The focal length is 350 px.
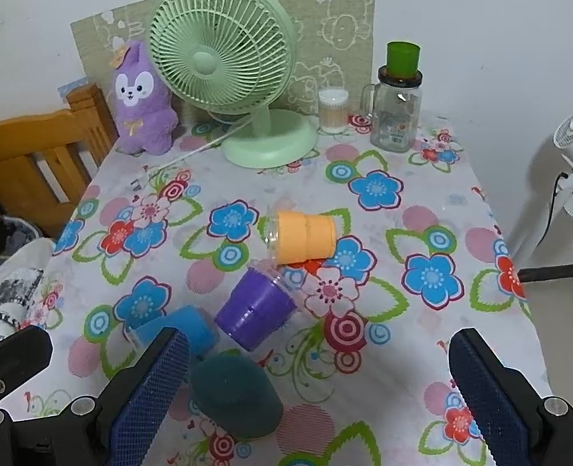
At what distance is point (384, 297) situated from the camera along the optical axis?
0.404m

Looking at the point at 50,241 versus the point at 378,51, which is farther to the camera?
the point at 50,241

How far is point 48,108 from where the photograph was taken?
2.216 feet

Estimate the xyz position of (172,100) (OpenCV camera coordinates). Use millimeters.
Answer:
(-242, -273, 671)

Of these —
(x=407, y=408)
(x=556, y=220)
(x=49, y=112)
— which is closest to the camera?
(x=407, y=408)

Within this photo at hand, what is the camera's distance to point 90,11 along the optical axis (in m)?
0.518

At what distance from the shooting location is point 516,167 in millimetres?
751

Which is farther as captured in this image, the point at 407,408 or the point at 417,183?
the point at 417,183

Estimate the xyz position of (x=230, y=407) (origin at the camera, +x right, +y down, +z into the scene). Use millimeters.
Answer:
(-44, 129, 239)

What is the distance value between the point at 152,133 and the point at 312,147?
0.304 metres

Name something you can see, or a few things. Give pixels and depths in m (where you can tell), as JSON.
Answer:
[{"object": "blue cup", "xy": [184, 329]}, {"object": "dark teal cup", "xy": [236, 395], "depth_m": 0.242}, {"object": "orange cup", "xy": [304, 235], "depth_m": 0.411}, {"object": "purple cup", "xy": [256, 309], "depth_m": 0.350}]

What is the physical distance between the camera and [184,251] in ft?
1.592

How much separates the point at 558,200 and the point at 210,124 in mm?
791

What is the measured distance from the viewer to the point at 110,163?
0.661 metres

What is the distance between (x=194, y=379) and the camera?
0.253 meters

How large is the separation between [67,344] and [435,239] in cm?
52.9

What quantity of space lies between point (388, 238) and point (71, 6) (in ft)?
2.439

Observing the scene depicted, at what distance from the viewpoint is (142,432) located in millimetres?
79
